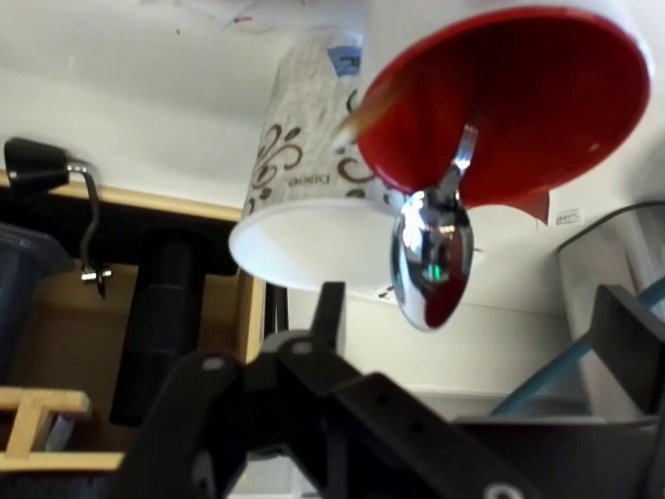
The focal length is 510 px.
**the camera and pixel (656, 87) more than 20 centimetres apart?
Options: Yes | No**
Yes

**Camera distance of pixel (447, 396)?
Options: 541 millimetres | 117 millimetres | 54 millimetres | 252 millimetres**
541 millimetres

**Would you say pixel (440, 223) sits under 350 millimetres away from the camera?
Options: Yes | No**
Yes

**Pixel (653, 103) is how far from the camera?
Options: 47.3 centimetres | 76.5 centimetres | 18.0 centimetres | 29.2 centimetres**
29.2 centimetres

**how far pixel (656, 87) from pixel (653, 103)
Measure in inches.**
0.6 inches

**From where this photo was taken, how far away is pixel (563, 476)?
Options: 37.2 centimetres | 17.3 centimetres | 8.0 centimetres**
8.0 centimetres

